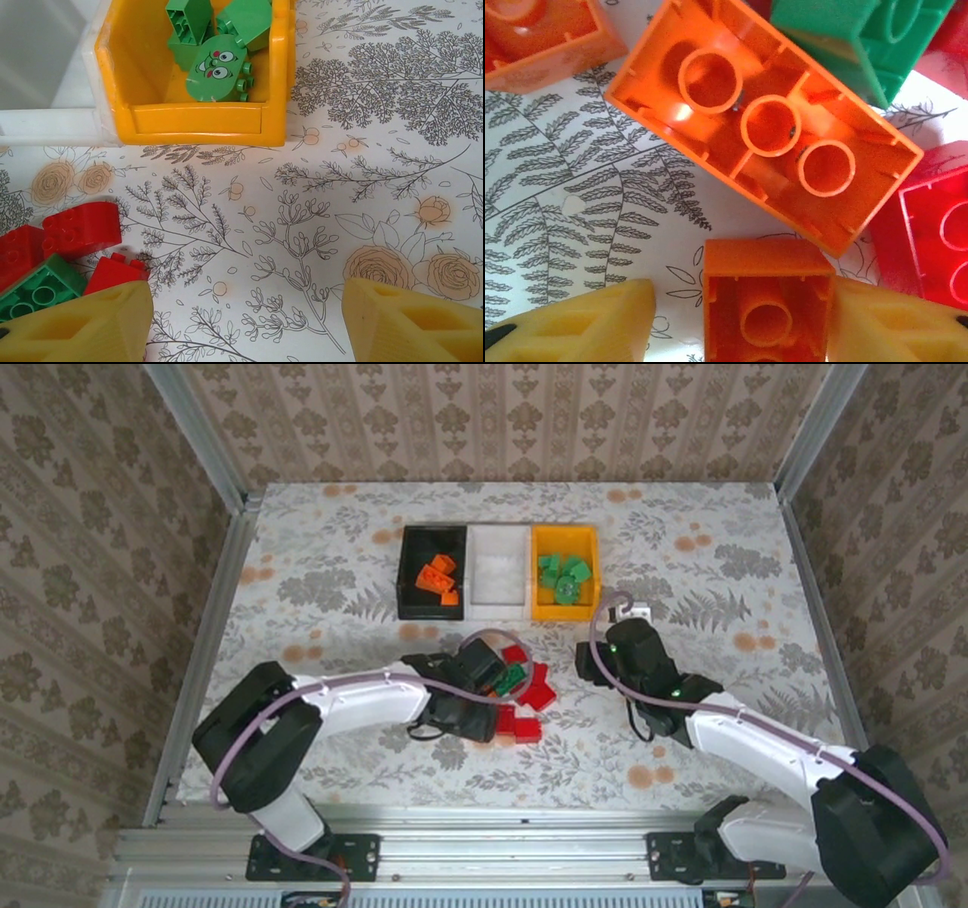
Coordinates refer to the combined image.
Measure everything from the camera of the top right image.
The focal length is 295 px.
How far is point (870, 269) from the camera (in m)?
0.096
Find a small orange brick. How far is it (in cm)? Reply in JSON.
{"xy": [768, 302], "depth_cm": 7.2}
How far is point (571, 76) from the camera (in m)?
0.078
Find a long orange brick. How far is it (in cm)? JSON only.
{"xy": [764, 128], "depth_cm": 7.3}
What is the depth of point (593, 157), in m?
0.084
